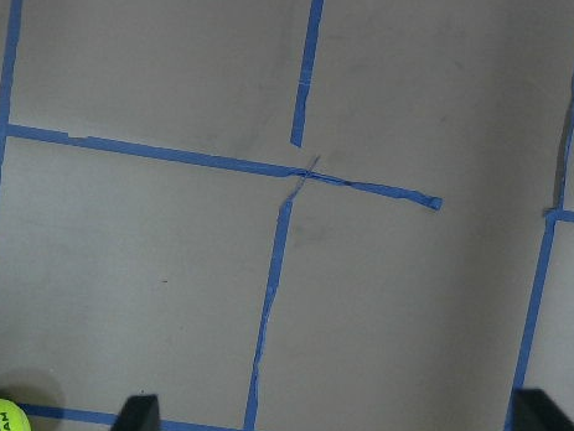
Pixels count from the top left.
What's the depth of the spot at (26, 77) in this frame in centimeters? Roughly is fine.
47
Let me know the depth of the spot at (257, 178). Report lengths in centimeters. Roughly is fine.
49
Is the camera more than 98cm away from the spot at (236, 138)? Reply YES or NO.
NO
